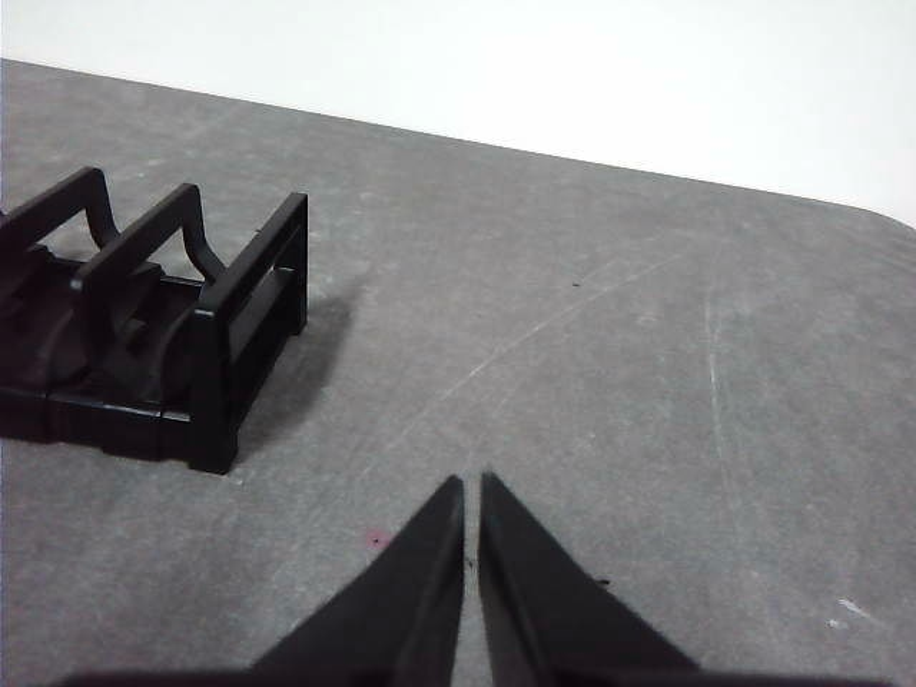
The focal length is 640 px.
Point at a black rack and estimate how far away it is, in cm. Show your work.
Location: (135, 361)
Opposite edges: (130, 454), (161, 202)
Size in the image = √((161 - 130)² + (454 - 202)²) = 254 px
Real size ≈ 11.1 cm
Depth = focal length × real size / size in the image = 640 × 11.1 / 254 = 28.0 cm
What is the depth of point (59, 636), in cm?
20.4
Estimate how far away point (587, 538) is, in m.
0.27
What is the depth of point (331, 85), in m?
0.68
